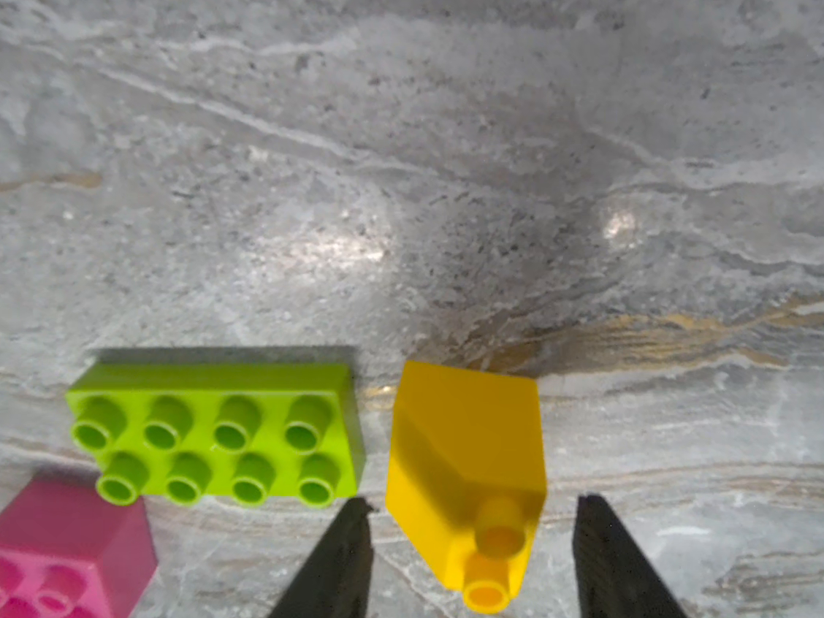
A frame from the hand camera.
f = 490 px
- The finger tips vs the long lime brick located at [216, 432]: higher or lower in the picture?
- lower
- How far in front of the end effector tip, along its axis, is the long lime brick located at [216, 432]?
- 0.7 inches
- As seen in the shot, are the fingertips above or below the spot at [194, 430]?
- below
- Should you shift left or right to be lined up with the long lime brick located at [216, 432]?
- left
